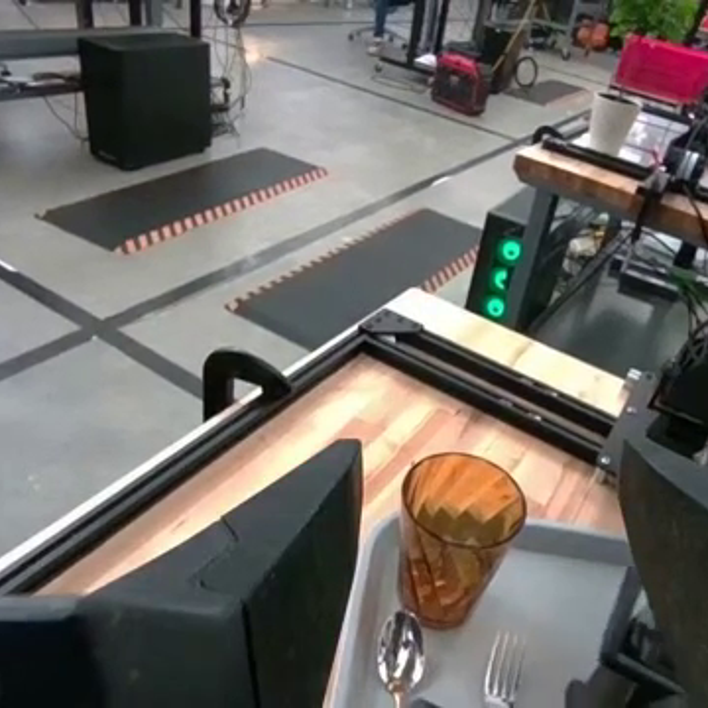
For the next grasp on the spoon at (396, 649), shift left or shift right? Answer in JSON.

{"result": "left"}

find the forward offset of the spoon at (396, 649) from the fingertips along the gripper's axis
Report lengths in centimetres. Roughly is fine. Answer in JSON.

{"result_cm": 27}

